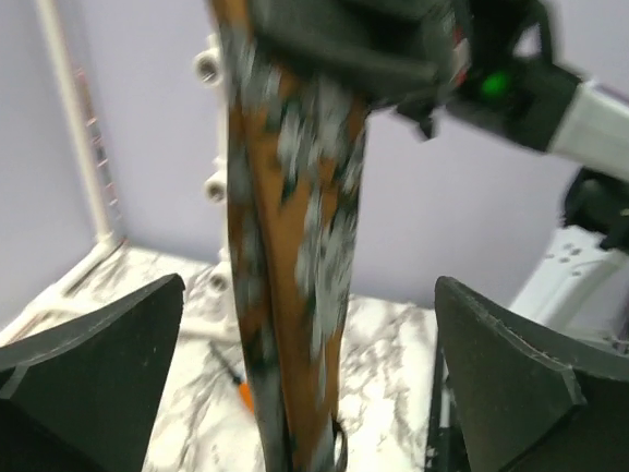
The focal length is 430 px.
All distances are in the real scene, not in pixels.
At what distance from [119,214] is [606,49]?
96.1 centimetres

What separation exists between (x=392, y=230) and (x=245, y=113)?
707mm

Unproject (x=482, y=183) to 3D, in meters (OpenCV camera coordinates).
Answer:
(0.281, -0.088, 0.704)

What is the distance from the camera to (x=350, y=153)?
0.468 ft

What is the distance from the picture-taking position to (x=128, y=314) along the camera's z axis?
110 millimetres

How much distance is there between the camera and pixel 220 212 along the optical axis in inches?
35.13

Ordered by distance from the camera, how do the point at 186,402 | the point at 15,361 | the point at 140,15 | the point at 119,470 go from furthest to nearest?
the point at 140,15 → the point at 186,402 → the point at 119,470 → the point at 15,361

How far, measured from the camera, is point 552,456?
0.237ft

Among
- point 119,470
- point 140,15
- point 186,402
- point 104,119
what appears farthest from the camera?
point 104,119

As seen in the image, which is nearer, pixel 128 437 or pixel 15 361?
pixel 15 361

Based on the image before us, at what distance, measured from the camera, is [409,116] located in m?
0.262

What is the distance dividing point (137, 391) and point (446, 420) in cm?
59.6

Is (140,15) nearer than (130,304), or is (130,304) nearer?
(130,304)

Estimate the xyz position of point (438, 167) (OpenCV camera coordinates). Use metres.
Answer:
(0.210, -0.116, 0.712)

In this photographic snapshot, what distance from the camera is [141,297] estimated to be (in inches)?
4.79

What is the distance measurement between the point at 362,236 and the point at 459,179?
0.688 feet

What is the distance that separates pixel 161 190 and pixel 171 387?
1.408 feet

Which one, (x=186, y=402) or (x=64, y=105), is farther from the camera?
(x=64, y=105)

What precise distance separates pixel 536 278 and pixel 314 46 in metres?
0.462

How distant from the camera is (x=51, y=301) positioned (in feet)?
2.544

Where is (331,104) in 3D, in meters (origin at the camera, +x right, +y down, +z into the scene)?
(0.005, -0.041, 0.131)

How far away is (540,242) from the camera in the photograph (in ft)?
2.392

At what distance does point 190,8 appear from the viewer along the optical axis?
0.695 metres
